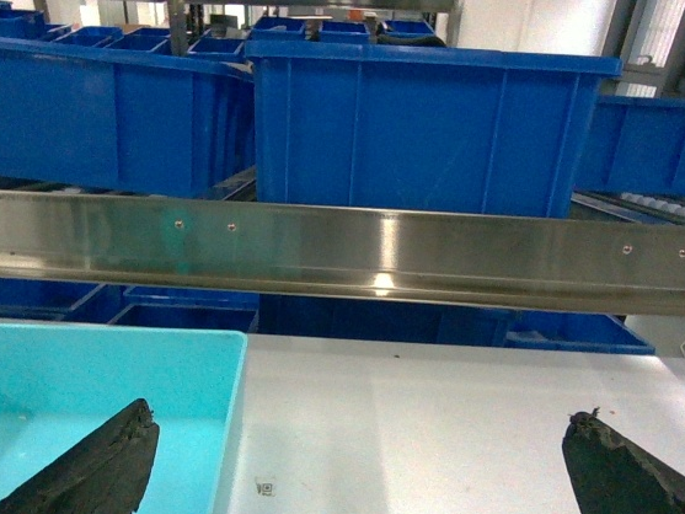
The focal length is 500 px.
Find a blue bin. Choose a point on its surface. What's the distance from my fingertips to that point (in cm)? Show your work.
Where the fingertips would meet: at (360, 419), depth ≈ 10.1 cm
Blue bin: at (447, 129), depth ≈ 48.1 cm
Ahead = object depth − fingertip depth = 48.1 − 10.1 = 38.0 cm
Right of the fingertips ≈ 11.8 cm
Down from the fingertips ≈ -19.6 cm
Straight-line distance = √(ahead² + right² + down²) = √(38.0² + 11.8² + (-19.6)²) = 44.4 cm
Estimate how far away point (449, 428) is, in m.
0.48
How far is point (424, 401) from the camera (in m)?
0.51
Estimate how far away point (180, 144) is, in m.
0.63
